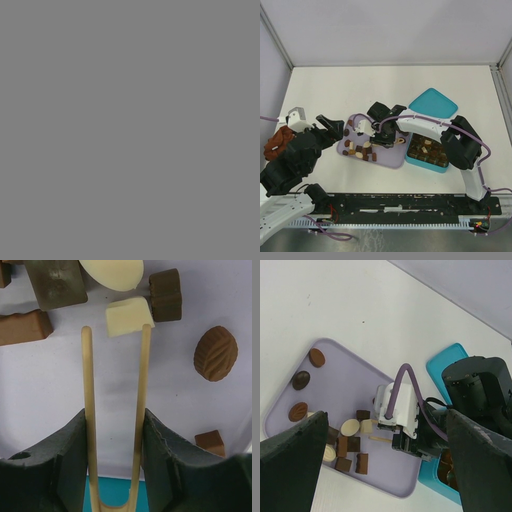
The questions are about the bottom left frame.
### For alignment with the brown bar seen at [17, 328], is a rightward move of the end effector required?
No.

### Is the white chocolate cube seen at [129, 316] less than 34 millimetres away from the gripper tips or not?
No.

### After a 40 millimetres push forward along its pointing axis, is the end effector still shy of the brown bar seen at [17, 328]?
No.

